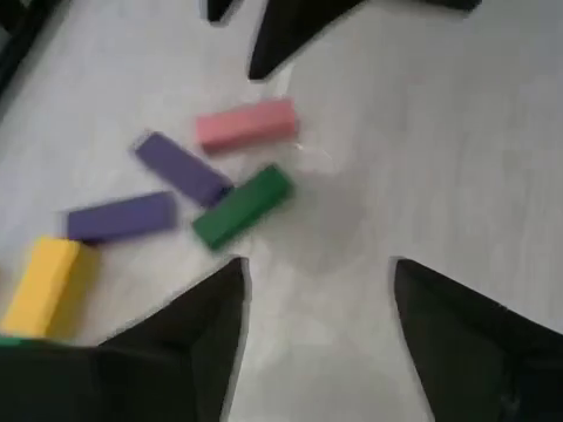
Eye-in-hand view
In this photo, of the surface at (339, 18) and the surface at (540, 295), the one closer to the camera is the surface at (339, 18).
In this photo, of the surface at (549, 208) and the surface at (18, 162), the one closer to the camera is the surface at (549, 208).
In this photo, of the surface at (557, 192) and the surface at (338, 35), the one closer to the camera is the surface at (557, 192).
From the viewpoint of this photo, the surface at (61, 338) is 9.4 inches away.
